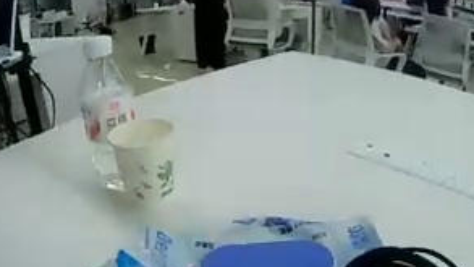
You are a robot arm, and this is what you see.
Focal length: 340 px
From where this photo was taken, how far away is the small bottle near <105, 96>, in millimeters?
Its depth is about 338 millimeters.
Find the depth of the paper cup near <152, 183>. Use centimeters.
34 centimeters from the camera.
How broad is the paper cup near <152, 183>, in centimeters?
roughly 5 centimeters
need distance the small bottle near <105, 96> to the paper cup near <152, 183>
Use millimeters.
Close to 105 millimeters.
